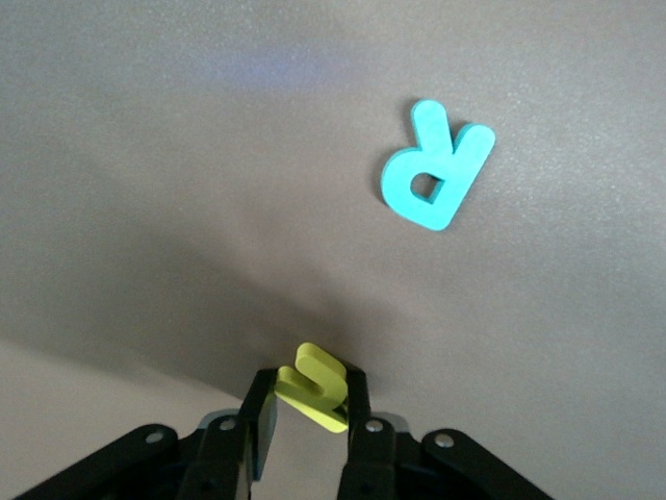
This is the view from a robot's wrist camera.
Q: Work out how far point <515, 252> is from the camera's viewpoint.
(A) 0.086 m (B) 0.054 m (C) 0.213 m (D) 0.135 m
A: D
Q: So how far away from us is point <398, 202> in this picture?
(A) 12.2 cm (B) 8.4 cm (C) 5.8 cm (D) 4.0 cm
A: A
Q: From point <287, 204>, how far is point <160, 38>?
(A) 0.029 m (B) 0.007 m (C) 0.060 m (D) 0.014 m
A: C
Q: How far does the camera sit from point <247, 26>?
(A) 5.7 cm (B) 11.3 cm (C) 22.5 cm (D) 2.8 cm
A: B
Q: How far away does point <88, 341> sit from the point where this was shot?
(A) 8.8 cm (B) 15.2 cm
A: B
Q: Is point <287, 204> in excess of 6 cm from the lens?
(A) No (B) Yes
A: B
